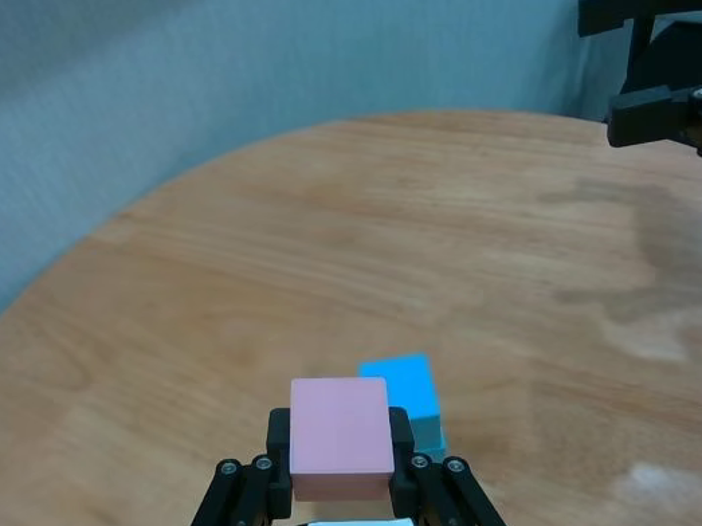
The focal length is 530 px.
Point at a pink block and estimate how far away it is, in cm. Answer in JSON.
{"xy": [342, 460], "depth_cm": 14.6}
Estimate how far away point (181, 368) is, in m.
0.317
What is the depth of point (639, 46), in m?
1.007
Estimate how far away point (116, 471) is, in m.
0.280
